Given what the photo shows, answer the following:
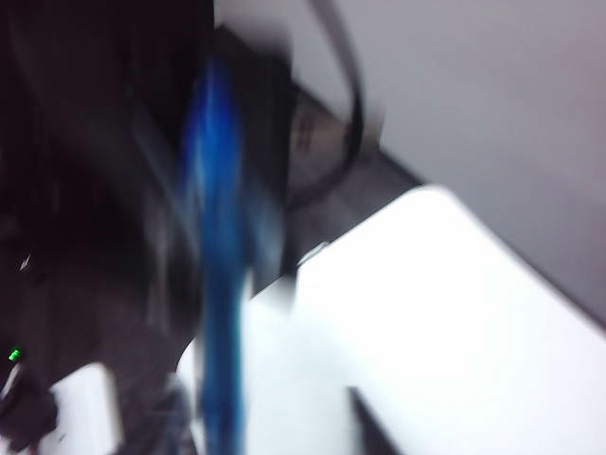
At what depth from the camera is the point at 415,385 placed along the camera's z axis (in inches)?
19.26

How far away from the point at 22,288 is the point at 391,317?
1857 millimetres

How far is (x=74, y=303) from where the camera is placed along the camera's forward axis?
5.524 feet

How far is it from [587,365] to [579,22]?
1.782 feet

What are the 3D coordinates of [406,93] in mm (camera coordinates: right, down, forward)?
(296, -400, 1302)

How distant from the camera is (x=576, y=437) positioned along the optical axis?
40.9 centimetres

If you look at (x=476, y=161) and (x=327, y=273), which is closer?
(x=327, y=273)

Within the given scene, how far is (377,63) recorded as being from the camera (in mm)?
1365

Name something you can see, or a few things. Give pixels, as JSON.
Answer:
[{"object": "pale blue translucent cap", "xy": [216, 285]}]

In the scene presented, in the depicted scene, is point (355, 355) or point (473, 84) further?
point (473, 84)

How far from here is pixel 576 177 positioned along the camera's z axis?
2.900 feet

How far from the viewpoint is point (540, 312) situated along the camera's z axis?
0.501 m

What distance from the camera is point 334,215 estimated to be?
63.89 inches

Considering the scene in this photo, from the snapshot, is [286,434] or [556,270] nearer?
[286,434]

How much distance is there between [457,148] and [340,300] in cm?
80.0

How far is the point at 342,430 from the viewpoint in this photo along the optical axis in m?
0.477

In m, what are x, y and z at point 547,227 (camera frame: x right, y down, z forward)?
(0.585, 0.004, 1.059)

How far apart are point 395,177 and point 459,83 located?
62.9cm
